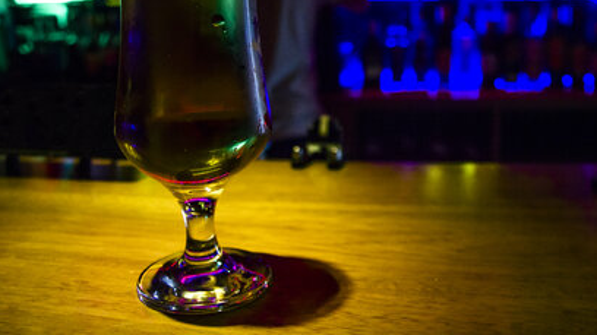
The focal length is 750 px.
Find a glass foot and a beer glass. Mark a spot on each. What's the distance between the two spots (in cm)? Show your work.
Glass foot: at (204, 283), depth ≈ 35.5 cm
Beer glass: at (190, 79), depth ≈ 35.2 cm
Offset in the image plane ≈ 9.7 cm
Depth offset = 35.5 - 35.2 = 0.3 cm
Straight-line distance = √(offset in the image plane² + depth offset²) = √(9.7² + 0.3²) = 9.7 cm
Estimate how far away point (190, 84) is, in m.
0.352
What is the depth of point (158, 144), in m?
0.347
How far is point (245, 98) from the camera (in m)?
0.364
